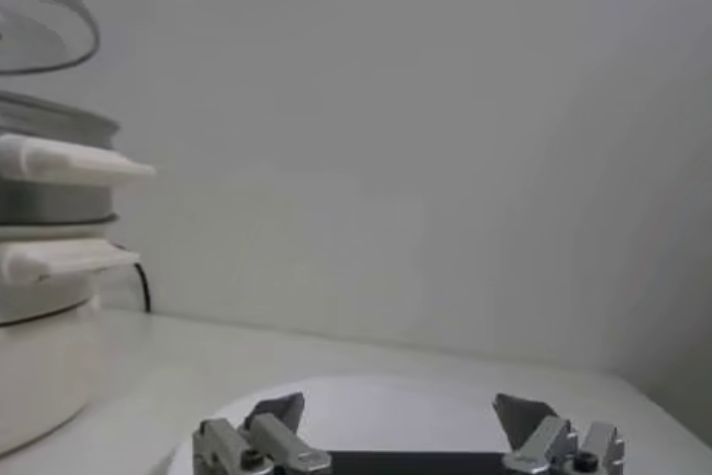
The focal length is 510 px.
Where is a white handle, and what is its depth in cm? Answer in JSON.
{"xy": [39, 160], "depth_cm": 27.5}
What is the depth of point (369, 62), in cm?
60.7
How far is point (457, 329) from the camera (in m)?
0.664
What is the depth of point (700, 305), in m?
0.642
